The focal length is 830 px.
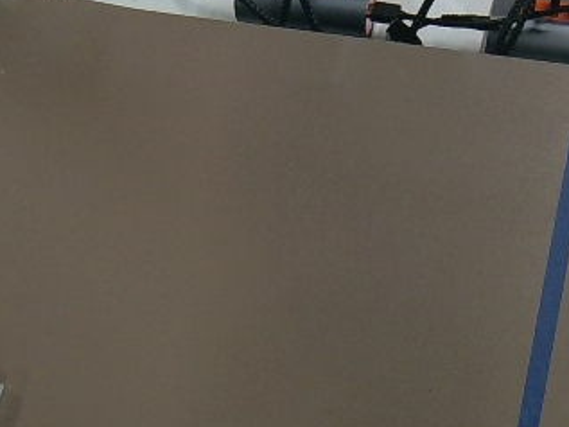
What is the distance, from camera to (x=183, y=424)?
0.430 metres

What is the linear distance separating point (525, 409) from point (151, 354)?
0.646 ft

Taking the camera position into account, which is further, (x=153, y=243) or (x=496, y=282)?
(x=153, y=243)

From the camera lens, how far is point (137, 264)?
0.462 meters

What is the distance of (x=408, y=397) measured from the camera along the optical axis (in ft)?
1.350

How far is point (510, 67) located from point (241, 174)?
0.524 ft

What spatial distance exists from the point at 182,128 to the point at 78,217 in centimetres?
7.8

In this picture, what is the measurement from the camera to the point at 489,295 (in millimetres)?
419

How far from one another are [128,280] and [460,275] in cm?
18.1

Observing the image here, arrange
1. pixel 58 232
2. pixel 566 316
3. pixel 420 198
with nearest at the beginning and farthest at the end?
pixel 566 316 < pixel 420 198 < pixel 58 232

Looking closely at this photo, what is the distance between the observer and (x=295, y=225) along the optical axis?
451mm

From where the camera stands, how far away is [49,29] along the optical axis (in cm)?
51.7

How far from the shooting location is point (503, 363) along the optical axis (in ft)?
1.336

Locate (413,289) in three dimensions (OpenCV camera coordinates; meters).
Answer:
(0.067, 0.040, 0.428)

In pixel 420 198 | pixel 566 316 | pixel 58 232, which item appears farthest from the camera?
pixel 58 232

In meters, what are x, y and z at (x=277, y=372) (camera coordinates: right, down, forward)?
(-0.004, 0.083, 0.429)

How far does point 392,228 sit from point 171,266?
0.122 metres

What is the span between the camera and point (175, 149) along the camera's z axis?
18.84 inches

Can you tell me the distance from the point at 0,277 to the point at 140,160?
102 mm

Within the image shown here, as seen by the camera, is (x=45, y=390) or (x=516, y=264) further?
(x=45, y=390)

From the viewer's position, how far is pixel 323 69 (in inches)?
18.72

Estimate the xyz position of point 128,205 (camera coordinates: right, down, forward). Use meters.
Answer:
(-0.087, -0.004, 0.474)
